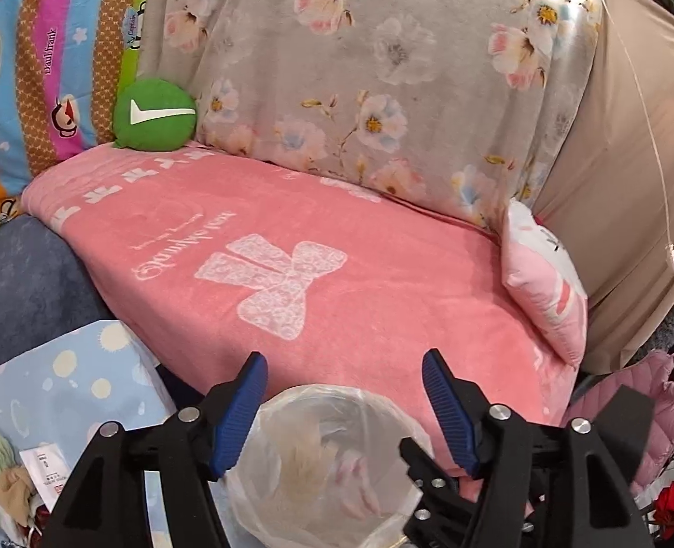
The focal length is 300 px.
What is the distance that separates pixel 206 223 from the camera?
61.1cm

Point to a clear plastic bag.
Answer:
(265, 537)

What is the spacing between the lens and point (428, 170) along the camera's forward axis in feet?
2.718

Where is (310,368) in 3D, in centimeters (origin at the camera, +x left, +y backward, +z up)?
(3.7, -39.9, -13.2)

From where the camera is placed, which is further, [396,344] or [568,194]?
[568,194]

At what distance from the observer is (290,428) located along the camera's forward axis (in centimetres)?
41.2

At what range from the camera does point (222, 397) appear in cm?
9.4

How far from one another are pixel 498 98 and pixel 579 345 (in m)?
0.710

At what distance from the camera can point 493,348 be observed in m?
0.504

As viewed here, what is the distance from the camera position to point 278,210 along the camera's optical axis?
72.1 cm

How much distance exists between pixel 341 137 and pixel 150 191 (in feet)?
1.921

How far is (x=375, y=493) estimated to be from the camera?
397 mm

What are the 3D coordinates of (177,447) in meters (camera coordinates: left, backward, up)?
(0.046, -0.066, -0.050)

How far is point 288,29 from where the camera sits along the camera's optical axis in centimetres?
67.2

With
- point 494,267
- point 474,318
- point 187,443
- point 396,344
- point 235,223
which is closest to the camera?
point 187,443

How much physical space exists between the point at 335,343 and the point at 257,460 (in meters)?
0.210

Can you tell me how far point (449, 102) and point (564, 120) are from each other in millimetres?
344

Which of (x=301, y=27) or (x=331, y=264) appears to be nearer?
(x=331, y=264)
